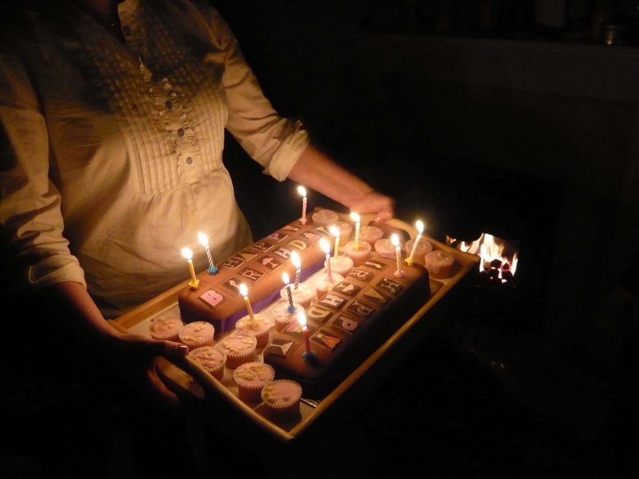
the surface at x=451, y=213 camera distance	177.2cm
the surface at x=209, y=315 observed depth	113.9cm
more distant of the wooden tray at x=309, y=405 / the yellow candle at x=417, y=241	The yellow candle
